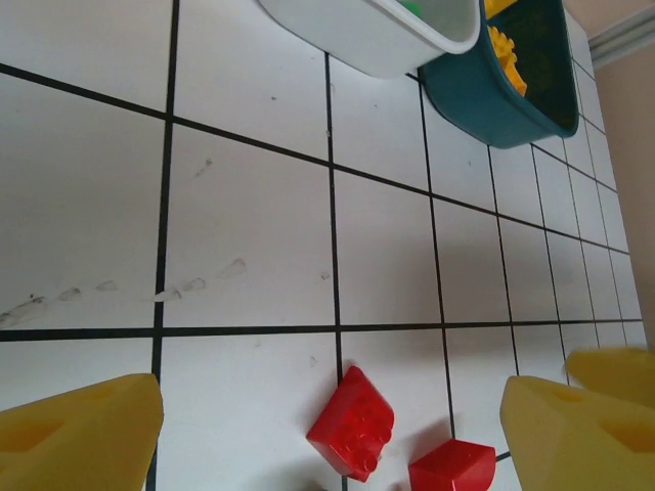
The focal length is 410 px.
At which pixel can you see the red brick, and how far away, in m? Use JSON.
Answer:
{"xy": [353, 423], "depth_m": 0.202}

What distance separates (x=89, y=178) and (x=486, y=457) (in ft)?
0.862

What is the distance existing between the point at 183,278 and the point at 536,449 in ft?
0.490

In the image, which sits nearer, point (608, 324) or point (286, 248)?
point (286, 248)

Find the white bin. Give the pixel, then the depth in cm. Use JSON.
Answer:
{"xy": [379, 31], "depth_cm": 23.5}

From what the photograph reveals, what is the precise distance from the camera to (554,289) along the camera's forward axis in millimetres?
424

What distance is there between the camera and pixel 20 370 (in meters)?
0.140

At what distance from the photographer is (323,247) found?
0.777 ft

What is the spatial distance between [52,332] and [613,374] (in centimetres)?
26.4

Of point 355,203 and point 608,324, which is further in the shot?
point 608,324

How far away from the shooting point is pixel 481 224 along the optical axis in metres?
0.354

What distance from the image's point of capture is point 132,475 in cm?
8.2

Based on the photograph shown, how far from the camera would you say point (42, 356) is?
0.474ft

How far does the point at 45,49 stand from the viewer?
164mm

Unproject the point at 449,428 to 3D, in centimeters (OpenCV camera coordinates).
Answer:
(8.5, 12.4, 27.7)

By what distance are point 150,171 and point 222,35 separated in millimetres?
93

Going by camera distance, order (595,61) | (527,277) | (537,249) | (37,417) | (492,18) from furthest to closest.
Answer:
(595,61), (492,18), (537,249), (527,277), (37,417)

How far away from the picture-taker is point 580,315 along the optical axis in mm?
453

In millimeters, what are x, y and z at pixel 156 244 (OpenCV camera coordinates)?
(-74, -1, 177)
